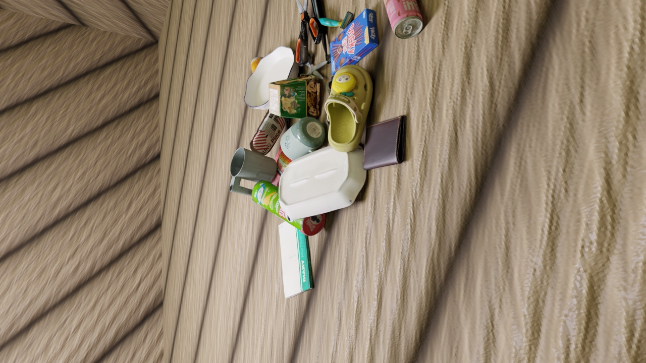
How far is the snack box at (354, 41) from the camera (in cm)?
104.4
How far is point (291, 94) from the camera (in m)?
1.139
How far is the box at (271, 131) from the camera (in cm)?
131.3
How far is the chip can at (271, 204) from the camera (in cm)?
118.1
